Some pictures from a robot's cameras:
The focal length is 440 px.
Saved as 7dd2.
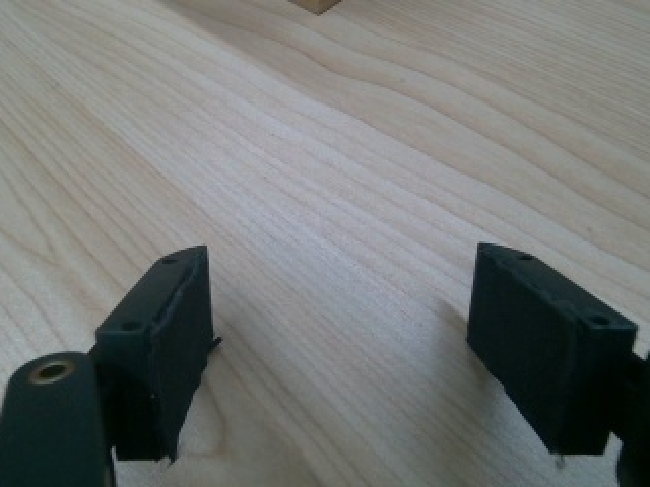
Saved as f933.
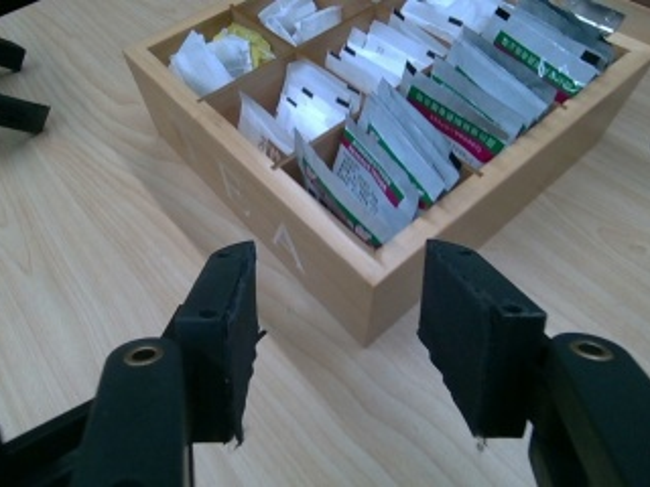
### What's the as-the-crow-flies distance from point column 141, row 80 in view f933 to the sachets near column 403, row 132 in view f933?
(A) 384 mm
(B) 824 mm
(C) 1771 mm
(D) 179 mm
(D)

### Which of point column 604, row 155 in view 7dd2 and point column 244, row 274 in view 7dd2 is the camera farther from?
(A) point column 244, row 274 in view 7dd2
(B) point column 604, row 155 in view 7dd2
(B)

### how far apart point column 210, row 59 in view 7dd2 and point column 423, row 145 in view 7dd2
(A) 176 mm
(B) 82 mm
(B)

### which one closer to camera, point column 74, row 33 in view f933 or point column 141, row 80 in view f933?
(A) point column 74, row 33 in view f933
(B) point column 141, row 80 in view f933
(B)

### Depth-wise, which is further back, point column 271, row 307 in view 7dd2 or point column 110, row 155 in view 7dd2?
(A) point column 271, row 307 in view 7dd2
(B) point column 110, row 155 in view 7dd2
(B)

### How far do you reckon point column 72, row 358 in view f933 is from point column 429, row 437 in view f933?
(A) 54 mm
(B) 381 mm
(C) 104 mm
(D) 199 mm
(D)

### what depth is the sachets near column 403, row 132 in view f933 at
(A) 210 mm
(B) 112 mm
(A)

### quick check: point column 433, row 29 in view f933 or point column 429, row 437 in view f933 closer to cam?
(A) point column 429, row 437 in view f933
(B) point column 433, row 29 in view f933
(A)

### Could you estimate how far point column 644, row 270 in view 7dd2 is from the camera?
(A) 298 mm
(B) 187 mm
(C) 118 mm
(C)

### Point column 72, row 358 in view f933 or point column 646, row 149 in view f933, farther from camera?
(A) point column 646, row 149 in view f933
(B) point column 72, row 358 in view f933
(A)

